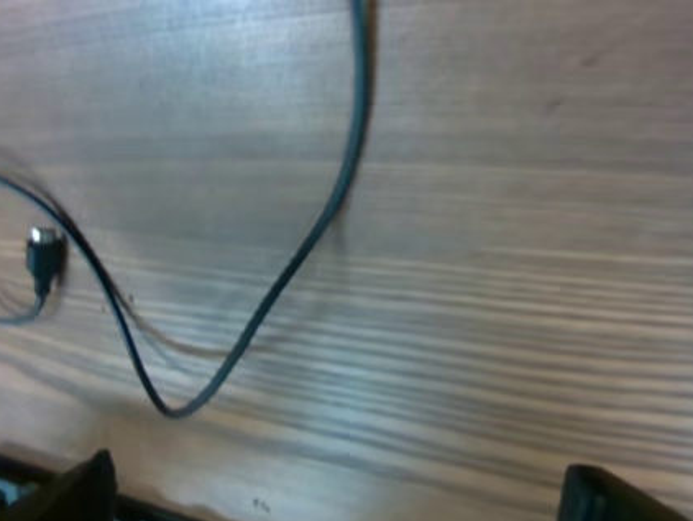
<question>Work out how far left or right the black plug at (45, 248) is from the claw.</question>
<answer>left 7.9 inches</answer>
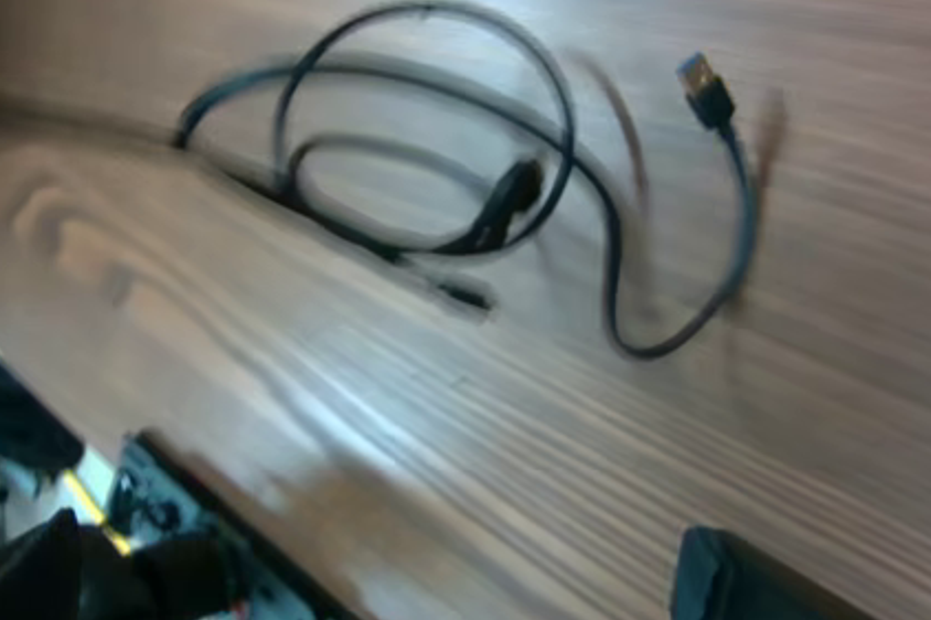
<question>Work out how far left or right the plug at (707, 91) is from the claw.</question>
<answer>right 5.6 inches</answer>
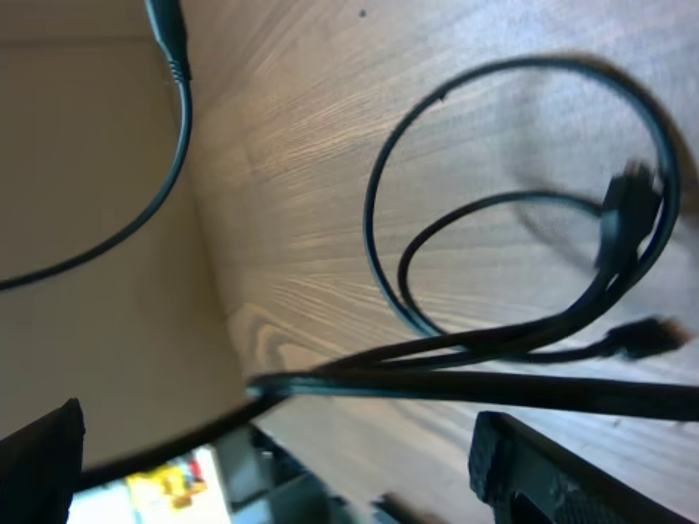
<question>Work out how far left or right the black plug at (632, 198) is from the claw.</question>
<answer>right 5.9 inches</answer>
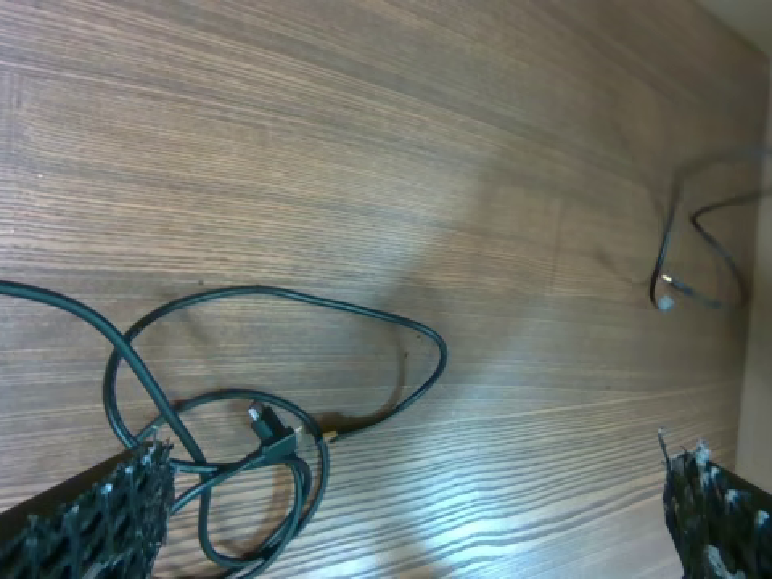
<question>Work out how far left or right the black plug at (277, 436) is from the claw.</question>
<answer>left 4.0 inches</answer>
